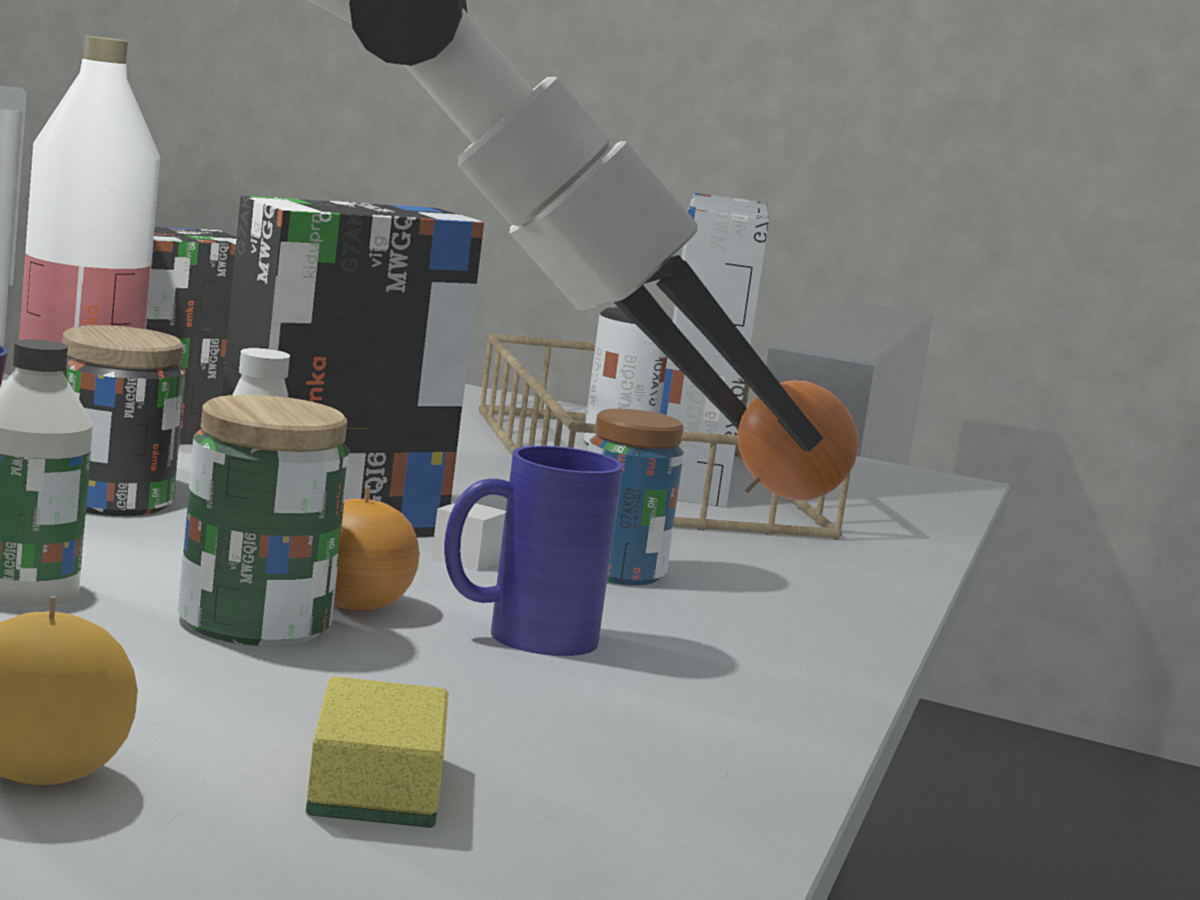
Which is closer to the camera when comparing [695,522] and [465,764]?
[465,764]

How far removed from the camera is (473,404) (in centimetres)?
193.7

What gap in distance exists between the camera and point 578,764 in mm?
1051

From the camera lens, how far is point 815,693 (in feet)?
3.990

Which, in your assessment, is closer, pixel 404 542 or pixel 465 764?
pixel 465 764

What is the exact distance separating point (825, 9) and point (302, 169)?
1.020 m

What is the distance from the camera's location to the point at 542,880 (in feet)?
2.973

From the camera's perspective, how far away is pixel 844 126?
11.046ft

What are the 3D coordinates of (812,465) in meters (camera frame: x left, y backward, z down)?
(-0.108, -1.049, 0.008)

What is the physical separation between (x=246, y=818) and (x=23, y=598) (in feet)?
1.034

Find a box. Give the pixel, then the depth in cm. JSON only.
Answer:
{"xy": [365, 331], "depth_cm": 137.7}

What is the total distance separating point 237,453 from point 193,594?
90 millimetres

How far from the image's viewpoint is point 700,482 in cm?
165.2

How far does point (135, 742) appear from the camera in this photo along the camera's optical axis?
1.001 m

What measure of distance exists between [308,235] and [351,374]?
0.332ft

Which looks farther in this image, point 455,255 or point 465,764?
point 455,255

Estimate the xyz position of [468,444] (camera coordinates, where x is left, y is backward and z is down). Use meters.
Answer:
(0.113, -1.762, -0.005)

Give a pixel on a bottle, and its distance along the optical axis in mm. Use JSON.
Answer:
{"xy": [42, 478], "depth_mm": 1168}

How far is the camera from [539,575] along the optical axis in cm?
121.1
